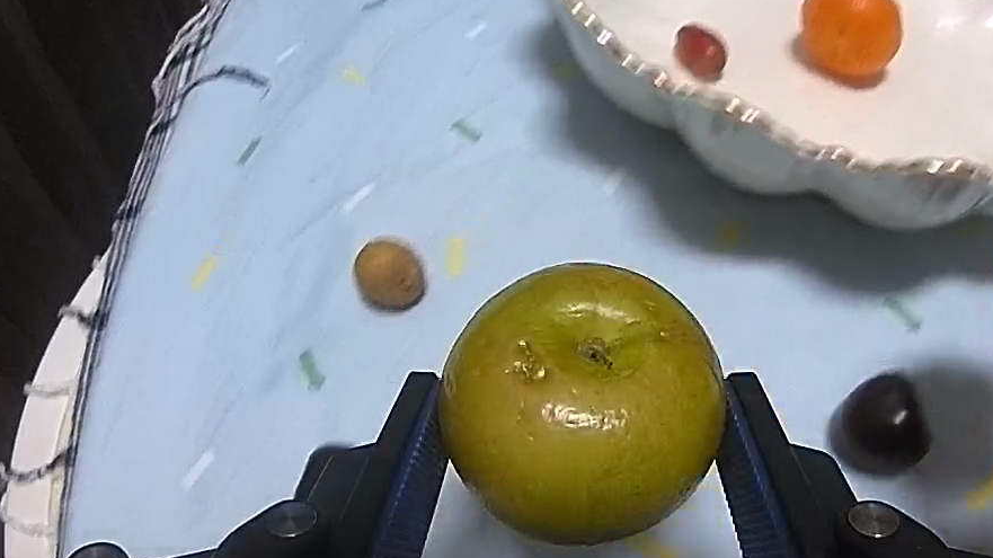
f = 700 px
> If the lens is focused on the green apple, should I tell the photographer to turn the focus nearer or farther to sharpen the red grape at pixel x=698, y=47?
(1) nearer (2) farther
2
> In a NumPy image array indexed as img[row, col] with row 0 at the top, is the row index of the red grape at pixel x=698, y=47 larger than that of the green apple?
(1) yes (2) no
2
> If your eyes travel up the frame, which of the red grape at pixel x=698, y=47 or the green apple is the final one they meet?
(1) the red grape (2) the green apple
1
